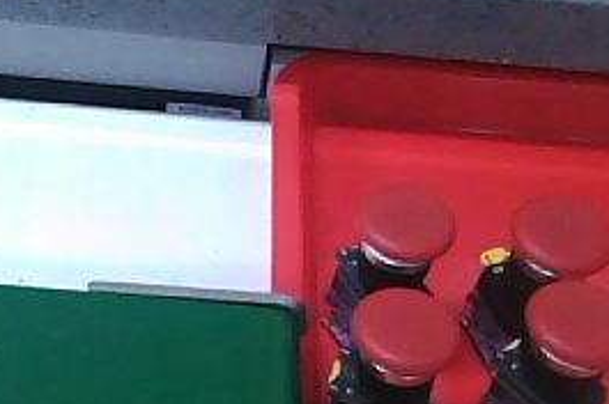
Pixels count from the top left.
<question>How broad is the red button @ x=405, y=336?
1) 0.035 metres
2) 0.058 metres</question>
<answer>1</answer>
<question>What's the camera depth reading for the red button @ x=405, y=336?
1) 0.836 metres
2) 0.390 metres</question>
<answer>2</answer>
